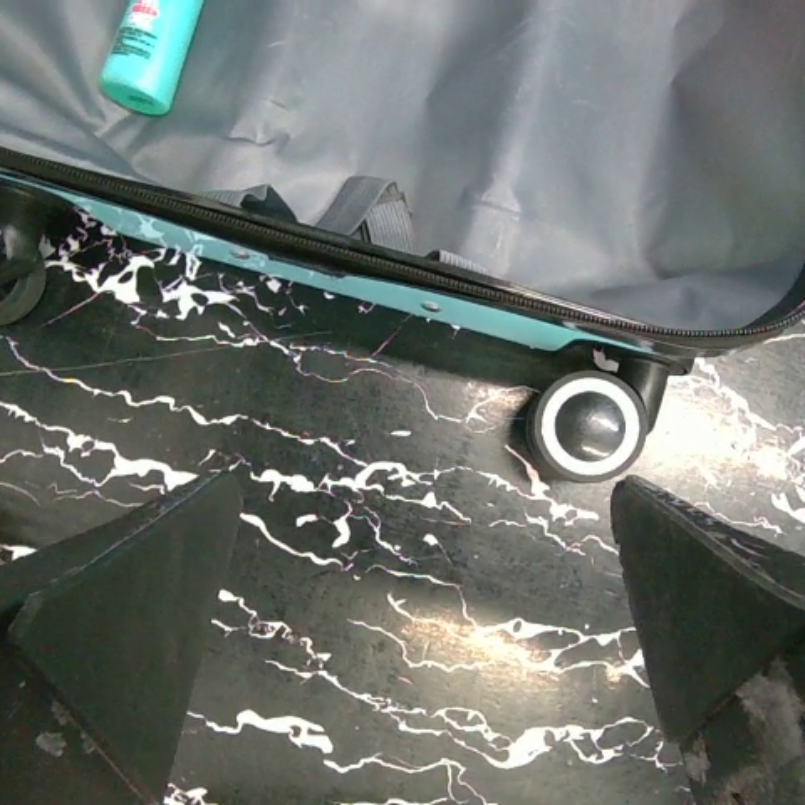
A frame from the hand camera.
To line the gripper up with the bottle at 143,71, it needs to move 14.8 cm left.
In the pointing direction, the distance still to close between the jaws and the bottle at 143,71 is 26.7 cm.
